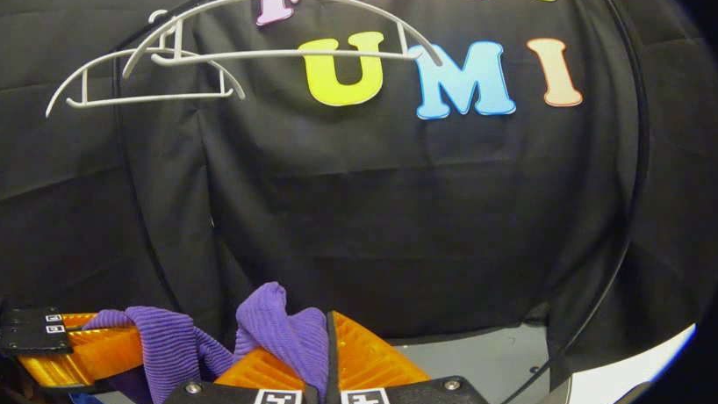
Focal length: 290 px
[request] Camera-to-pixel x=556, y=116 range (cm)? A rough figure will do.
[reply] 75 centimetres.
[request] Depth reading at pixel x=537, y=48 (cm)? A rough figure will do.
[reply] 70 centimetres.
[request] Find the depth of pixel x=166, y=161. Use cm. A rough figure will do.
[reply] 81 centimetres.
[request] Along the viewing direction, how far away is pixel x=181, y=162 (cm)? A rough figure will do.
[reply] 88 centimetres.
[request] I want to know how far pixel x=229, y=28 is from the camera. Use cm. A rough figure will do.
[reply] 90 centimetres.
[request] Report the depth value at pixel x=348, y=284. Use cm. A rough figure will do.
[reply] 105 centimetres.
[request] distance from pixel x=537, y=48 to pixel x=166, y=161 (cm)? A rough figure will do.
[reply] 141 centimetres.
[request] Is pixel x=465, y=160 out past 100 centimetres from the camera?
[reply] No.
